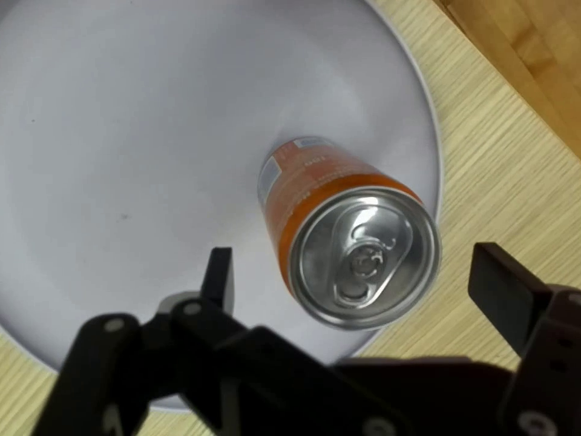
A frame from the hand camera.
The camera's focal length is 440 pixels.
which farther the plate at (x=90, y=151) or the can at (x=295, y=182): the plate
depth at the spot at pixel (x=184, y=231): 250 mm
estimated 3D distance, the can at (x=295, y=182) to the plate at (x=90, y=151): 124 mm
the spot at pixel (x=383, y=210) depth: 150 mm
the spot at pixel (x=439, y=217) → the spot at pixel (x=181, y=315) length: 185 mm
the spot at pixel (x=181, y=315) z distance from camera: 108 mm
